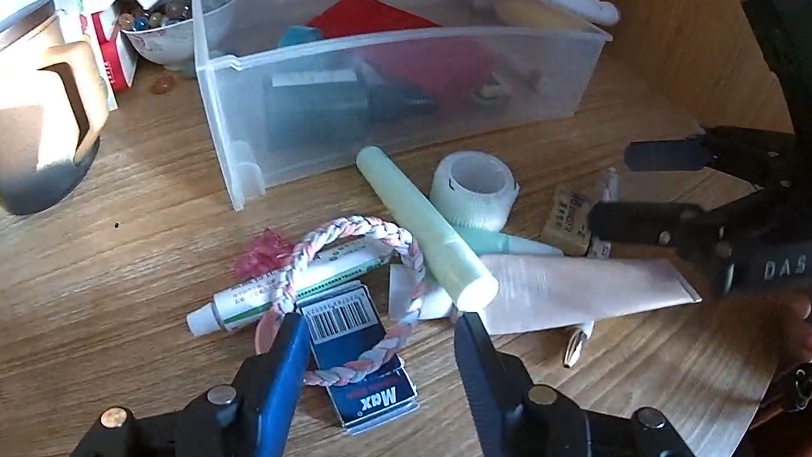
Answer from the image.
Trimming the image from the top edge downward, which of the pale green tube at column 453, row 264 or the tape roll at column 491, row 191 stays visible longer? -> the pale green tube
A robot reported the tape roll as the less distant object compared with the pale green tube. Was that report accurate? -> no
